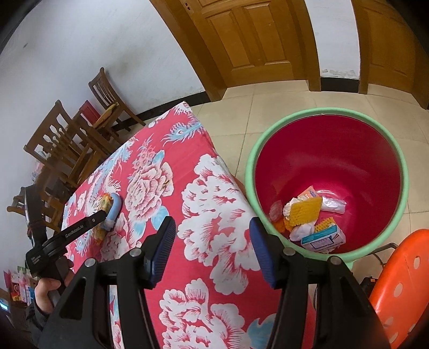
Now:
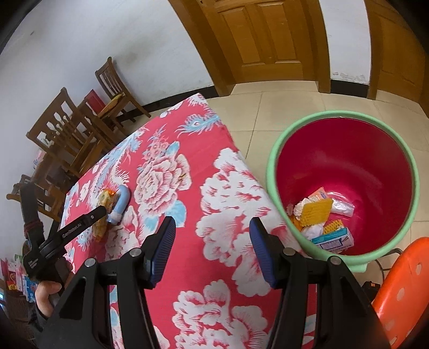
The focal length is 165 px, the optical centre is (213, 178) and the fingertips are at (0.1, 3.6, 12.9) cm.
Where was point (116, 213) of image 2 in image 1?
[109, 220]
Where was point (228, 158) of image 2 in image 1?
[207, 163]
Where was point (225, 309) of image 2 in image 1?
[205, 307]
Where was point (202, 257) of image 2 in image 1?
[183, 258]
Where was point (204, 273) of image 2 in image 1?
[185, 272]
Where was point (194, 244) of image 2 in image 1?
[176, 245]
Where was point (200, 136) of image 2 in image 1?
[183, 144]
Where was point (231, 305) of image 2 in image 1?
[210, 303]
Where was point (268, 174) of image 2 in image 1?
[247, 176]
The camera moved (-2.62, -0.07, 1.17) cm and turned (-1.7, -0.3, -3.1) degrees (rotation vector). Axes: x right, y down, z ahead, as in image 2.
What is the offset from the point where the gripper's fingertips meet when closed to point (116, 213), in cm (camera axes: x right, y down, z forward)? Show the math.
In image 1: (109, 220)
Lens distortion: too large to triangulate
Estimated depth ≈ 23.3 cm
Right of the camera ≈ -15.9 cm
Down from the camera ≈ 5.8 cm
Offset = (right, down, depth) - fingertips = (-15.9, 5.8, 23.3) - (0.1, 3.6, 12.9) = (-16.0, 2.2, 10.4) cm
Between the fingers? no
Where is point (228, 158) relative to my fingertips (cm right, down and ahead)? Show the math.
In image 1: (207, 163)
Lens distortion: small
With the camera's turn undone = (207, 163) rotated by (1.7, 0.3, 3.1) degrees = (209, 158)
Disparity in x = 209 - 228 = -19 px
Pixels from centre = 209 - 213 = -4 px
Depth = (focal length * move right - pixels from centre * move ahead) / disparity = (165 * (-2.62) - (-4) * 1.17) / (-19) = (-432.3 - (-4.68)) / (-19) = -427.62 / (-19) = 22.5 cm
Right of the camera = (x - centre x) * depth / focal length = (228 - 213) * 22.5 / 165 = 2.0 cm
Down from the camera = (y - centre y) * depth / focal length = (158 - 178) * 22.5 / 165 = -2.7 cm
Offset = (right, down, depth) - fingertips = (2.0, -2.7, 22.5) - (0.1, 3.6, 12.9) = (1.9, -6.3, 9.6) cm
Between the fingers? no
